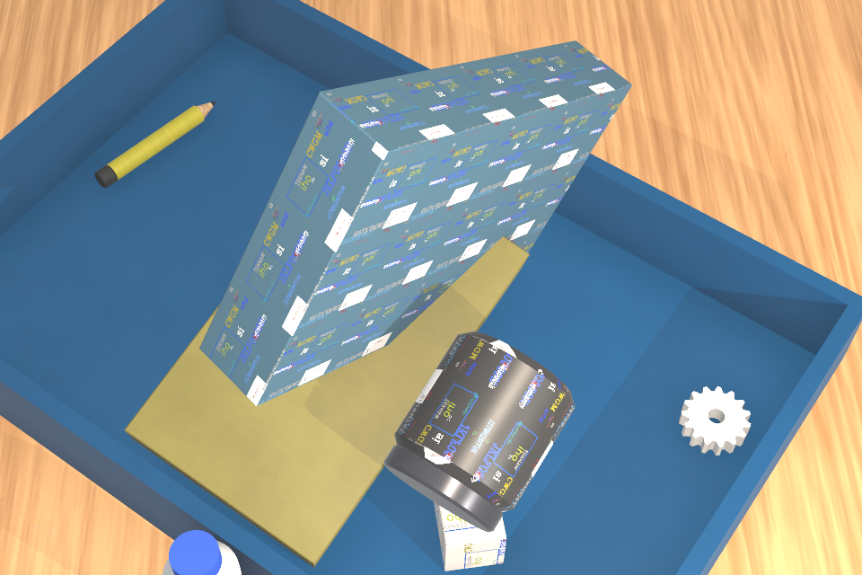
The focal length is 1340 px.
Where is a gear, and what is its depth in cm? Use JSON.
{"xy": [710, 430], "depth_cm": 94.2}
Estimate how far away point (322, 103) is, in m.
0.700
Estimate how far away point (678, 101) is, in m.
1.140
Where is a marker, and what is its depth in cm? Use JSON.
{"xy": [153, 145], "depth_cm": 108.6}
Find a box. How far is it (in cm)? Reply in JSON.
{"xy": [403, 206], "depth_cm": 74.8}
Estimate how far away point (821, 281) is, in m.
0.944
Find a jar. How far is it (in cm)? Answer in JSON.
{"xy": [479, 429], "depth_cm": 80.4}
